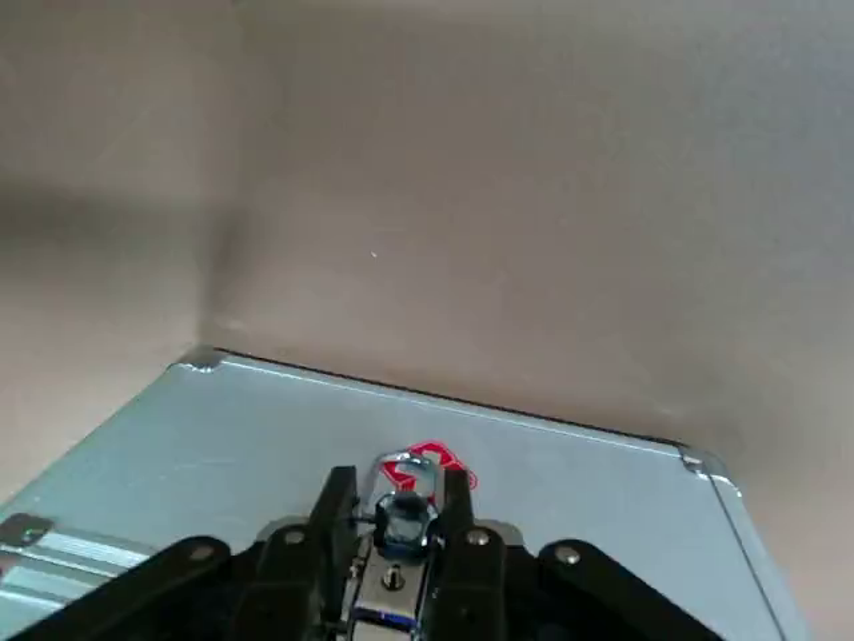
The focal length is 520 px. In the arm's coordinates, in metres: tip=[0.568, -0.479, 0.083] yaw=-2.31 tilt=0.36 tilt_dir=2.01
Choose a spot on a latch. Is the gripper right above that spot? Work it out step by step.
Latch: at (402, 517)
Going straight down, the gripper lands at: (401, 495)
Offset right in the picture ~ 0.005 m
Offset up in the picture ~ 0.011 m (as if seen from straight overhead; perspective puts the point's pixel below the landing spot)
Picture right, in the arm's axes = (cos(yaw), sin(yaw)) = (cos(-2.31), sin(-2.31)) = (-0.674, -0.739)
Picture up, in the arm's axes = (-sin(yaw), cos(yaw)) = (0.739, -0.674)
Move = offset right * picture right + offset up * picture up = 0.005 * (-0.674, -0.739) + 0.011 * (0.739, -0.674) = (0.005, -0.011) m
Goal = tip + move = (0.568, -0.479) + (0.005, -0.011) = (0.573, -0.490) m
Length of the move = sqrt(0.005**2 + (-0.011)**2) = 0.012 m
Lined up (within 0.02 m)? 0.012 < 0.02, so yes
